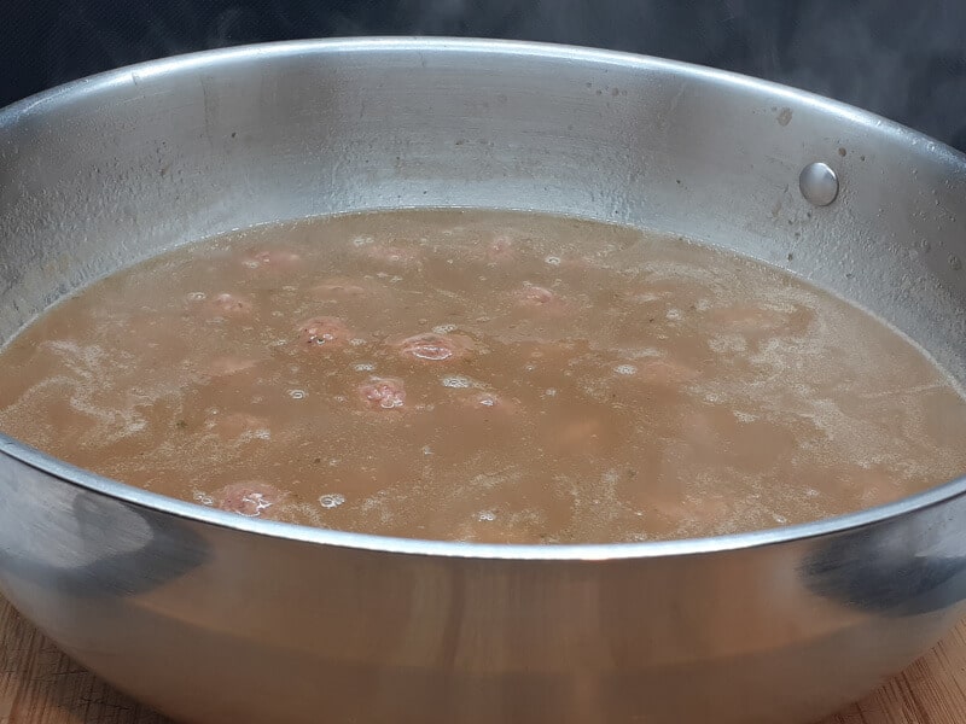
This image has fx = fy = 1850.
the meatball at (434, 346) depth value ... 23.9 inches
